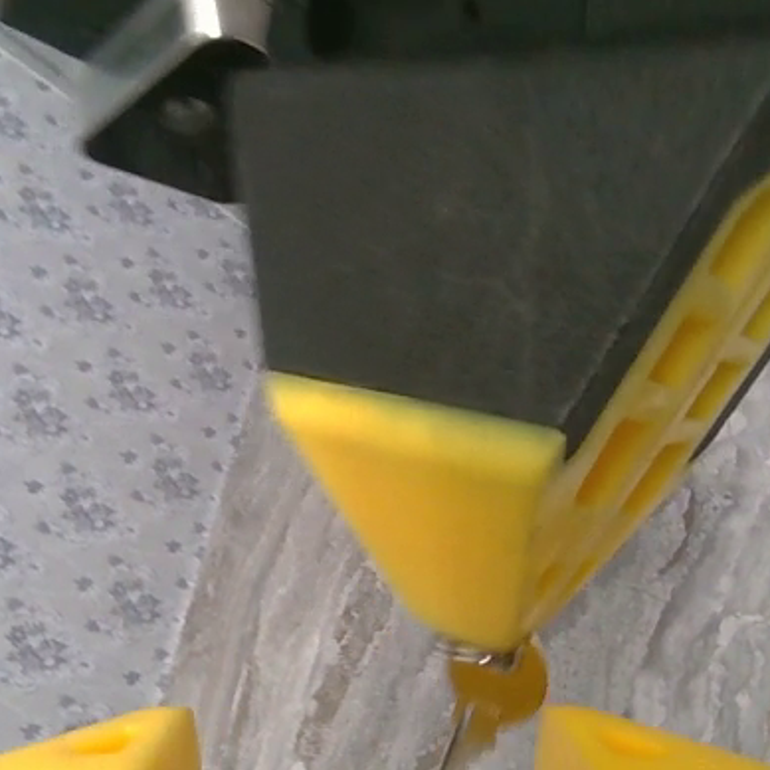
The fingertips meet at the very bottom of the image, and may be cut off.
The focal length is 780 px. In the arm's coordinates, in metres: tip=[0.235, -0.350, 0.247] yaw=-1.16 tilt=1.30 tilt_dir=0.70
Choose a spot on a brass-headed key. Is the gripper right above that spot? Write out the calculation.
Brass-headed key: at (497, 679)
Spot straight below the gripper: right of the picture
Offset right in the picture ≈ 0.009 m (as if seen from straight overhead; perspective puts the point's pixel left of the landing spot)
Offset up in the picture ≈ 0.011 m
Picture right, in the arm's axes = (cos(yaw), sin(yaw)) = (cos(-1.16), sin(-1.16)) = (0.399, -0.917)
Picture up, in the arm's axes = (-sin(yaw), cos(yaw)) = (0.917, 0.399)
Move = offset right × picture right + offset up × picture up = 0.009 × (0.399, -0.917) + 0.011 × (0.917, 0.399) = (0.014, -0.004) m
Target = tip + move = (0.235, -0.350) + (0.014, -0.004) = (0.249, -0.354) m
Length of the move = √(0.014² + (-0.004)²) = 0.015 m
Lined up (within 0.02 m)? 0.015 < 0.02, so yes
